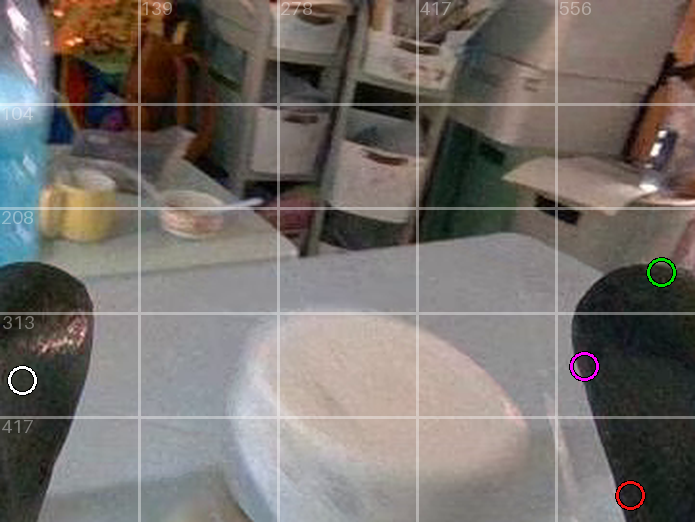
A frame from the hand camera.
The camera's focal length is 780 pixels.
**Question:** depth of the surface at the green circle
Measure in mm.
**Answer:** 98 mm

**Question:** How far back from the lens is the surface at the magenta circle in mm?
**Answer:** 103 mm

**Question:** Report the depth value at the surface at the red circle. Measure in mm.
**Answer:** 93 mm

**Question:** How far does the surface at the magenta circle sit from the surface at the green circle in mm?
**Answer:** 15 mm

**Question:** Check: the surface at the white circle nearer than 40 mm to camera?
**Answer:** No

